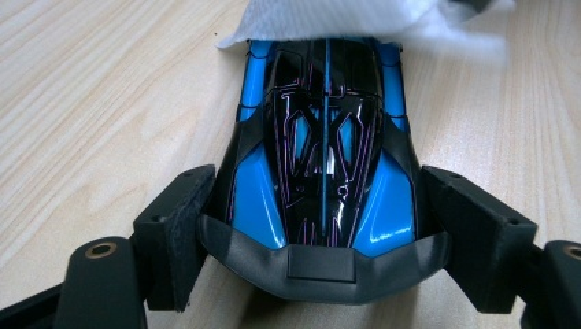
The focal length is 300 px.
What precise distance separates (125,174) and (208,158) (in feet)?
0.114

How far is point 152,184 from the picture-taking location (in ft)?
0.394

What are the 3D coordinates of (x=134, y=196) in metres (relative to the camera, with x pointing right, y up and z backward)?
(-0.061, -0.013, -0.118)

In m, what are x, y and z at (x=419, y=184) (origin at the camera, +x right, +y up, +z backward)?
(0.036, -0.006, -0.080)

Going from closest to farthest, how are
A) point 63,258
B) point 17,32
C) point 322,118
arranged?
point 322,118
point 63,258
point 17,32

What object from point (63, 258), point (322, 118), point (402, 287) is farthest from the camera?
point (63, 258)

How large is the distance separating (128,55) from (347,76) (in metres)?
0.123

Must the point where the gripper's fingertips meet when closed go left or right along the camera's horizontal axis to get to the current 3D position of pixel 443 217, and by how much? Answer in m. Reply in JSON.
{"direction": "right", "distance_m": 0.029}

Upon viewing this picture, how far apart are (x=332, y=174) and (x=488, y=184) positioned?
0.081 m

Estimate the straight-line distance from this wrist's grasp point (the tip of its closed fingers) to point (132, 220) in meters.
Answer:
0.072

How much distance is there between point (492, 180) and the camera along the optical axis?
120 mm

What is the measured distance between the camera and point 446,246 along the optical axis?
70 millimetres

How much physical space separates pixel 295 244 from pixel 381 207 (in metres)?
0.025

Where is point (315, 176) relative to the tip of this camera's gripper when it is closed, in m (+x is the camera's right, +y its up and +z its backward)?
(-0.004, 0.003, 0.034)

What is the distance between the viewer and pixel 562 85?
0.143m

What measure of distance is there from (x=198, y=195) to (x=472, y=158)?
4.42 inches

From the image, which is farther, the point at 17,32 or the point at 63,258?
the point at 17,32

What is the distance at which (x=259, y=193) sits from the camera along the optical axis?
0.256 feet

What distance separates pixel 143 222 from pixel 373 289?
5.1cm

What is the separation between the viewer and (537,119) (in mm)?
134

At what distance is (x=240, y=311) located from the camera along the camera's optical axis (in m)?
0.098

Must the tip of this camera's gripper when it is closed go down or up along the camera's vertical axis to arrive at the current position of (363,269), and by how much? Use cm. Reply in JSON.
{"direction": "down", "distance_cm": 1.6}

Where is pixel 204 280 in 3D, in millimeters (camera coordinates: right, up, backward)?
(-29, -41, -103)

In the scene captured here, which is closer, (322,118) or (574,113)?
(322,118)

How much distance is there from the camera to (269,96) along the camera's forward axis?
9.3 centimetres

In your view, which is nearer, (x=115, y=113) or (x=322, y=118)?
(x=322, y=118)

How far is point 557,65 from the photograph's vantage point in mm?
149
